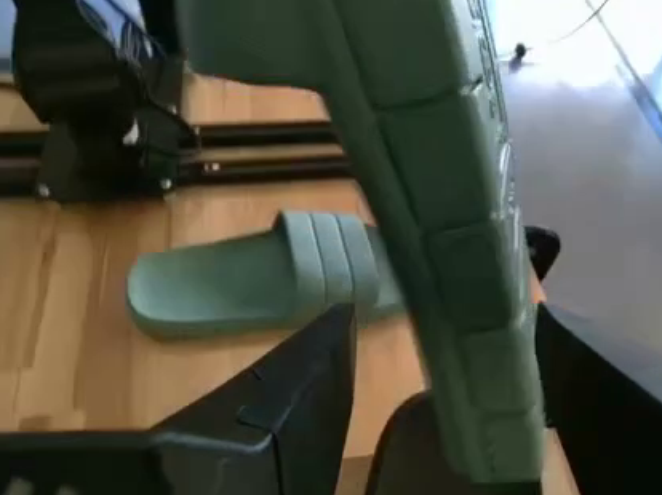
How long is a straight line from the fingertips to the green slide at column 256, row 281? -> 0.387 m
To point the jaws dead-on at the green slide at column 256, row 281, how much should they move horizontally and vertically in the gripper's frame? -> left: 0.144 m, down: 0.148 m
